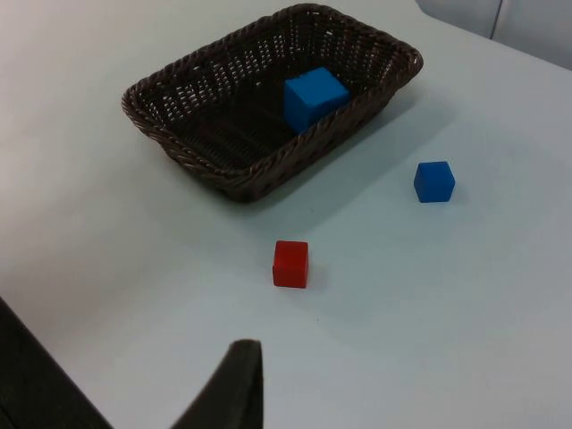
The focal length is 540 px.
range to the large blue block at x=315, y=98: 555 mm
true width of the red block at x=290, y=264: 30 mm
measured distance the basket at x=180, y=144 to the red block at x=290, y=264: 157 mm
